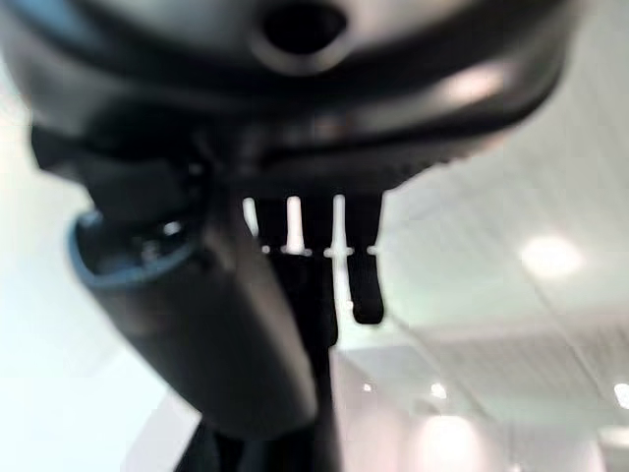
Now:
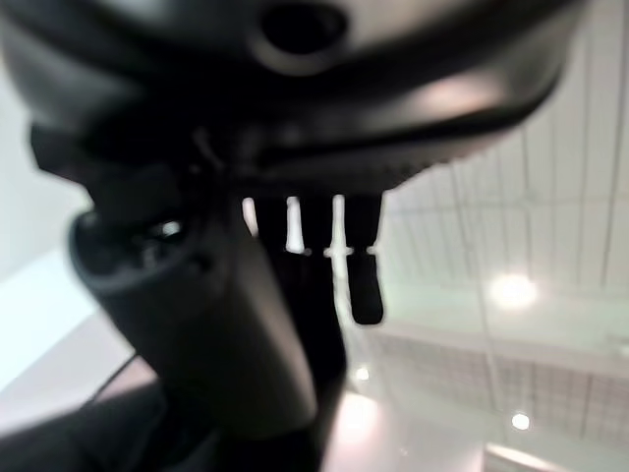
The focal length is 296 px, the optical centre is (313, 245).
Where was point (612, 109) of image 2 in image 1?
hidden
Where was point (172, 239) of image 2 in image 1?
on the gripper
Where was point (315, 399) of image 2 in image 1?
on the gripper
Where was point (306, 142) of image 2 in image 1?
on the gripper
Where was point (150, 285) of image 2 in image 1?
on the gripper
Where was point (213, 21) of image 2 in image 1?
on the gripper
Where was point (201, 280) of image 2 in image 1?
on the gripper
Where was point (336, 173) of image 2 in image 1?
on the gripper
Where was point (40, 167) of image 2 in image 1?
on the gripper
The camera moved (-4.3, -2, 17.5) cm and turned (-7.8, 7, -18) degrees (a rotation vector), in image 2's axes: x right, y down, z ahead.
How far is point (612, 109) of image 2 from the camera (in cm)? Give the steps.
Same point in image 1: hidden, so can't triangulate
Estimated depth ≈ 125.4 cm
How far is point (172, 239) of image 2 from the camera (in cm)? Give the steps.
Same point in image 1: it moves with the camera, so can't triangulate
Estimated depth ≈ 5.6 cm
